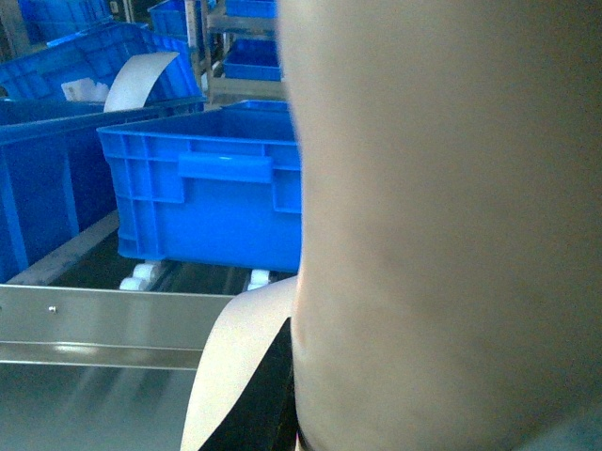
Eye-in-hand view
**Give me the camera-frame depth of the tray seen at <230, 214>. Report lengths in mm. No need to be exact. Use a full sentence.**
The tray seen at <230, 214> appears at a camera distance of 428 millimetres.

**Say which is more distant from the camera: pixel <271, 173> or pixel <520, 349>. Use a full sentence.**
Measured from the camera, the farther of pixel <271, 173> and pixel <520, 349> is pixel <271, 173>.

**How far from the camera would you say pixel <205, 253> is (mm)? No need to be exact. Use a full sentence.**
Relative to the camera, pixel <205, 253> sits at a depth of 458 millimetres.

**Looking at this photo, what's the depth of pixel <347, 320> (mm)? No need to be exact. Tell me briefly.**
The camera depth at pixel <347, 320> is 61 millimetres.

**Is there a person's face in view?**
No, no face is visible.

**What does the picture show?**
Blue plastic bins sit on a metal rack with white rollers, partly blocked by a large, blurry beige shape close to the camera.

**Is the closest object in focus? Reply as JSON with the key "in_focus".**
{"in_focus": false}

